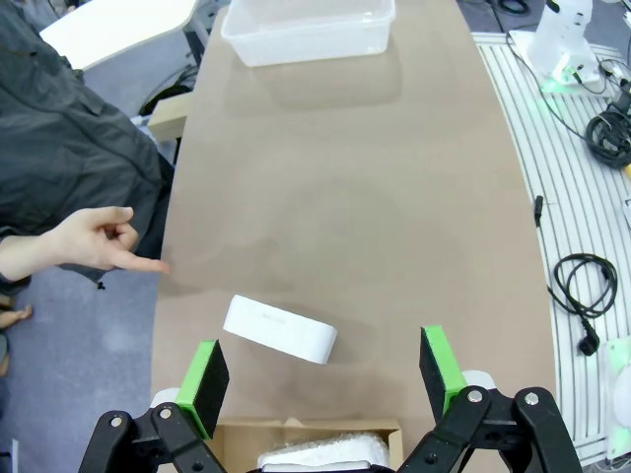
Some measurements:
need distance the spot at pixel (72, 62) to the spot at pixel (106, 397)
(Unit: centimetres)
About 150.8 cm

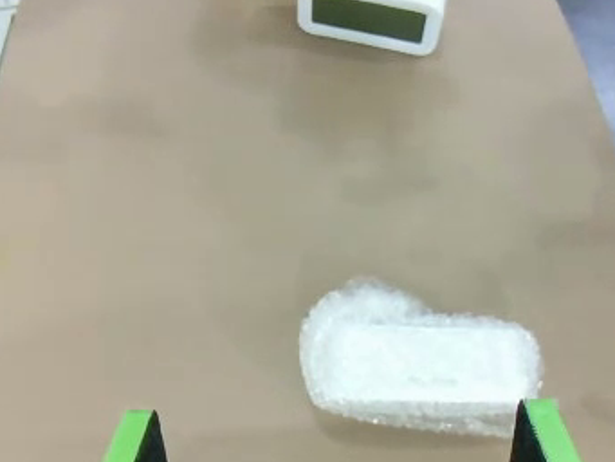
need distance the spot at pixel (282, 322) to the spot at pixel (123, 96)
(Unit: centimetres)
About 26.9 cm

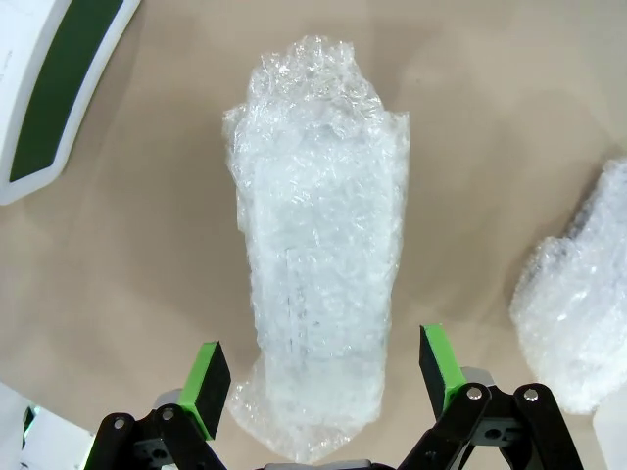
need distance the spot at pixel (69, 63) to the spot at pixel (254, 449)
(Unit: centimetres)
About 33.4 cm

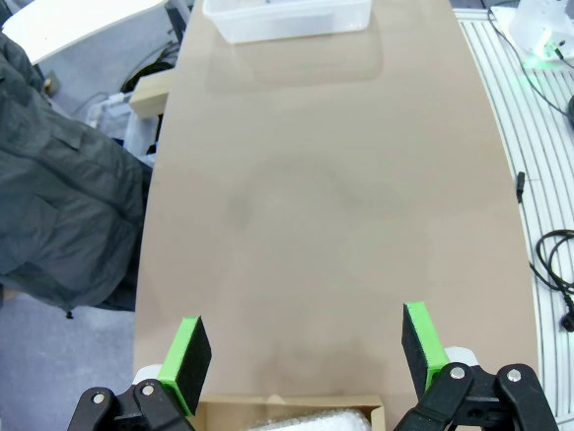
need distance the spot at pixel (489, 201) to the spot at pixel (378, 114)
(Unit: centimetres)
About 22.6 cm

